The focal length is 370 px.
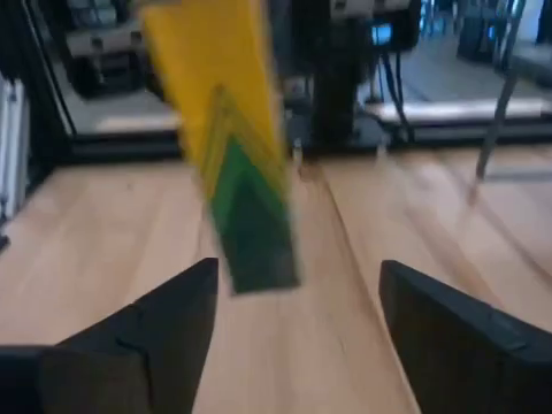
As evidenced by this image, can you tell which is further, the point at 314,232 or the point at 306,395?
the point at 314,232

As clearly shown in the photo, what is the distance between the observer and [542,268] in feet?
0.995

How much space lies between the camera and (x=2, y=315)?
10.60 inches

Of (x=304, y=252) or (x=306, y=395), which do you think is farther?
(x=304, y=252)

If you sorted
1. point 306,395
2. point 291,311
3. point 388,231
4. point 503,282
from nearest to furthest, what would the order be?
point 306,395 → point 291,311 → point 503,282 → point 388,231

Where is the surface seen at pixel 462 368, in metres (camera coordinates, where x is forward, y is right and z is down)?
(0.069, 0.035, 0.030)

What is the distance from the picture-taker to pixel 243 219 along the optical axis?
95 millimetres

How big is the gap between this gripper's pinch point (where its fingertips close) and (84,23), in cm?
17.2

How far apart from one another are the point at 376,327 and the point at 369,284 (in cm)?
4.1

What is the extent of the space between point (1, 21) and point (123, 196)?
0.219 meters

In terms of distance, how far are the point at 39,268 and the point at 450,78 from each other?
14.181 ft

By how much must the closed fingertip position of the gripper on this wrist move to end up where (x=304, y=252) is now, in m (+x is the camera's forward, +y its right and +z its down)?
(0.216, 0.015, 0.020)

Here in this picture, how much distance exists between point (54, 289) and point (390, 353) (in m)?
0.257

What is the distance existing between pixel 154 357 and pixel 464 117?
0.576 meters

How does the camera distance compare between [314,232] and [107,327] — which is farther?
[314,232]

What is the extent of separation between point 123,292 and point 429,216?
287mm

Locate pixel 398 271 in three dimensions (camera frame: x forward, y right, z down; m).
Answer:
(0.094, 0.031, 0.016)

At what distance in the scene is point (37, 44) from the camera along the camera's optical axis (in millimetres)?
411

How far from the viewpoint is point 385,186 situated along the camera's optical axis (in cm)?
41.9

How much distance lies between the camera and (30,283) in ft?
0.974

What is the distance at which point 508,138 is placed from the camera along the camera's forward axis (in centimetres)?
50.0

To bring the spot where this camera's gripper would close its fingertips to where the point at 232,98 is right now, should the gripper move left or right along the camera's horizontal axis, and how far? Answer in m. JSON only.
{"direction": "left", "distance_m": 0.019}

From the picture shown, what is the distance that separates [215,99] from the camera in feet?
0.282

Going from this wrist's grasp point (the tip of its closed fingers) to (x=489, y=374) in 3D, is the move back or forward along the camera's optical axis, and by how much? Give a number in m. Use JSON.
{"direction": "back", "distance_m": 0.046}

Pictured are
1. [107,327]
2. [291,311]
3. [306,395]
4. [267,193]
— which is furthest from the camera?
[291,311]

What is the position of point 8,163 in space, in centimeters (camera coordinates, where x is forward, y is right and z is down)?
(39.7, -29.0, -4.7)

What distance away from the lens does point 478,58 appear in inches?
151.95
